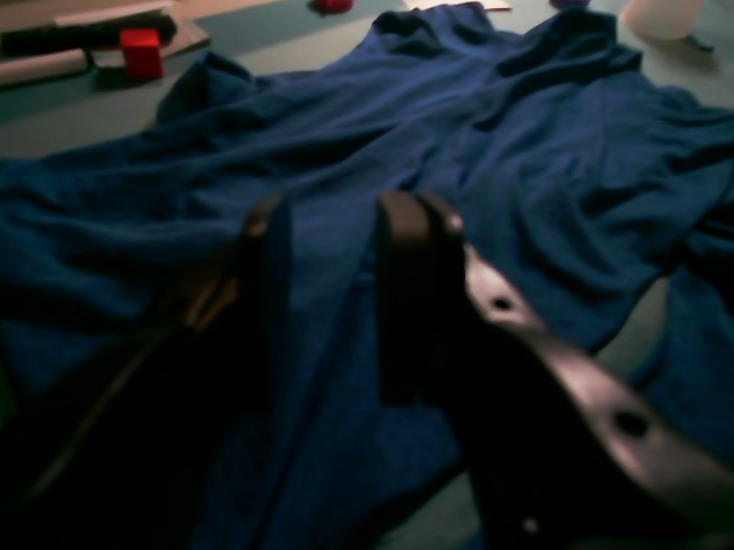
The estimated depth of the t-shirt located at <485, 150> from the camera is 15.4 in.
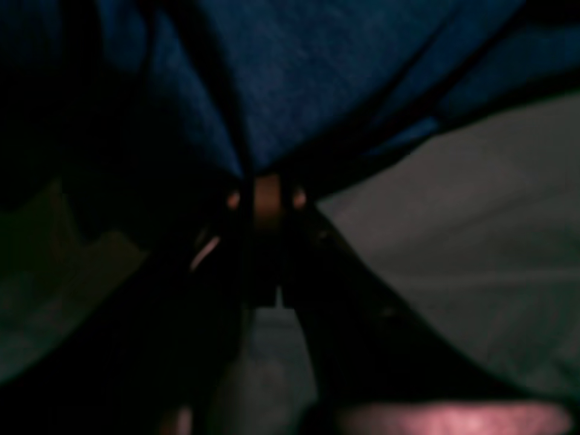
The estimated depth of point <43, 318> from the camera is 4.2 in.
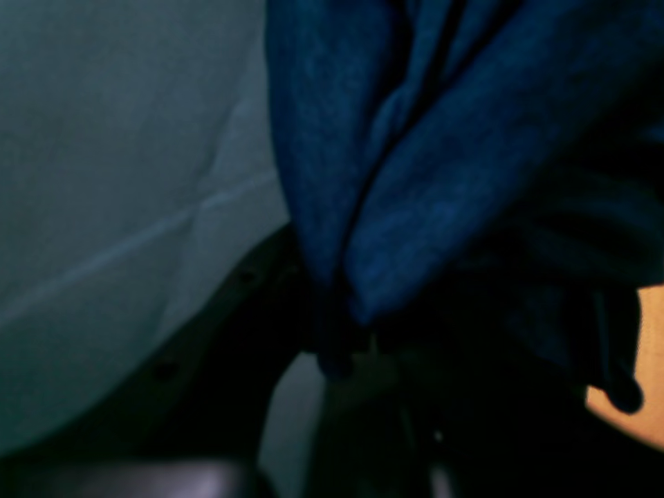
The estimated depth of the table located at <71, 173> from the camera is 4.5 in.
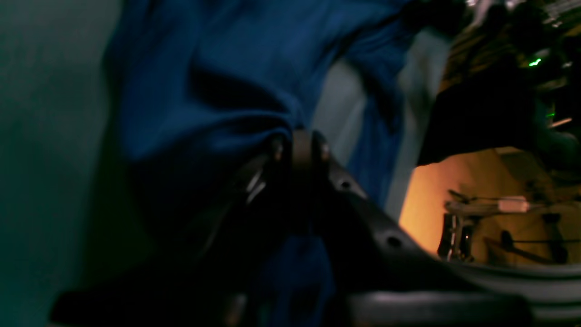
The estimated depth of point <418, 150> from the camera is 17.0 in.
